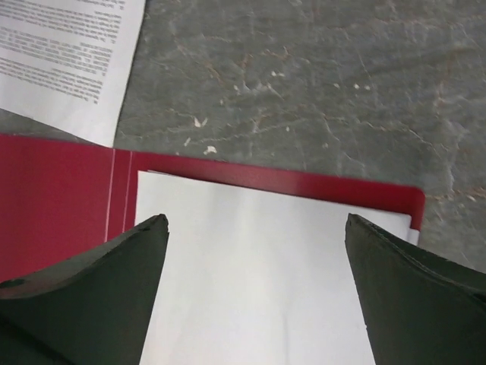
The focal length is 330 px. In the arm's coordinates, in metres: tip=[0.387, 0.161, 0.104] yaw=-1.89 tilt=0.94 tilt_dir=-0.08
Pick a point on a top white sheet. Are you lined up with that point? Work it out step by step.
Top white sheet: at (55, 51)
Going straight down, the gripper lands at: (297, 210)
Error right in the image ≈ -0.236 m
Error up in the image ≈ 0.149 m
Image right, in the arm's axes = (cos(yaw), sin(yaw)) = (cos(-1.89), sin(-1.89)) = (-0.314, -0.949)
Image up, in the arm's axes = (-sin(yaw), cos(yaw)) = (0.949, -0.314)
Move = error right × image right + error up × image up = -0.236 × (-0.314, -0.949) + 0.149 × (0.949, -0.314) = (0.216, 0.177) m
Goal = tip + move = (0.387, 0.161) + (0.216, 0.177) = (0.603, 0.338) m
Length of the move = √(0.216² + 0.177²) = 0.279 m
Lined up (within 0.02 m)? 0.279 ≥ 0.02, so no
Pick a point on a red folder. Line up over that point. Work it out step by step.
Red folder: at (39, 194)
Going straight down, the gripper lands at: (297, 210)
Error right in the image ≈ -0.261 m
Error up in the image ≈ 0.011 m
Image right, in the arm's axes = (cos(yaw), sin(yaw)) = (cos(-1.89), sin(-1.89)) = (-0.314, -0.949)
Image up, in the arm's axes = (-sin(yaw), cos(yaw)) = (0.949, -0.314)
Move = error right × image right + error up × image up = -0.261 × (-0.314, -0.949) + 0.011 × (0.949, -0.314) = (0.092, 0.244) m
Goal = tip + move = (0.387, 0.161) + (0.092, 0.244) = (0.479, 0.405) m
Length of the move = √(0.092² + 0.244²) = 0.261 m
Already lined up (within 0.02 m)? 0.261 ≥ 0.02, so no
